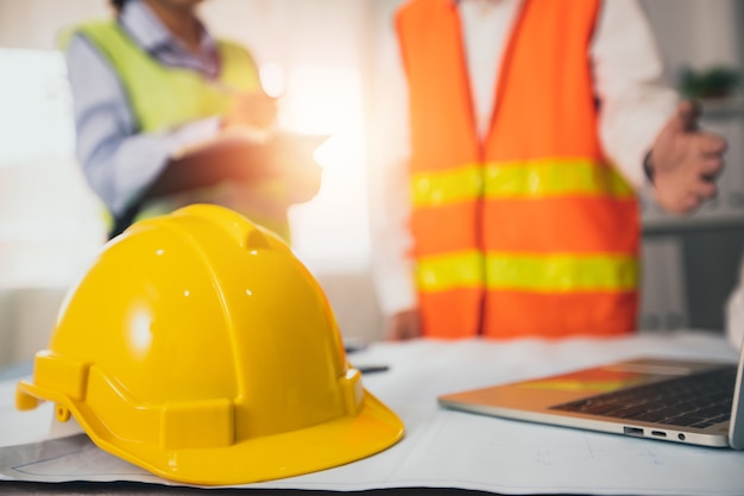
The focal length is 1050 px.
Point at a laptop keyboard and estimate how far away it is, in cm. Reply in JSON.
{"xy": [668, 400], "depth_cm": 81.9}
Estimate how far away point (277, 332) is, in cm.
76.0
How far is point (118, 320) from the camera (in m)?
0.761
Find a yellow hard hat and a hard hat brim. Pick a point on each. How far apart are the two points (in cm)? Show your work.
Yellow hard hat: at (206, 358), depth: about 73.5 cm
Hard hat brim: at (254, 450), depth: about 72.1 cm
Difference across the image: about 7.1 cm
Depth difference = 73.5 - 72.1 = 1.4 cm
Distance = sqrt(difference across the image^2 + depth difference^2) = sqrt(7.1^2 + 1.4^2) = 7.2 cm
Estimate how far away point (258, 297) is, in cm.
76.1
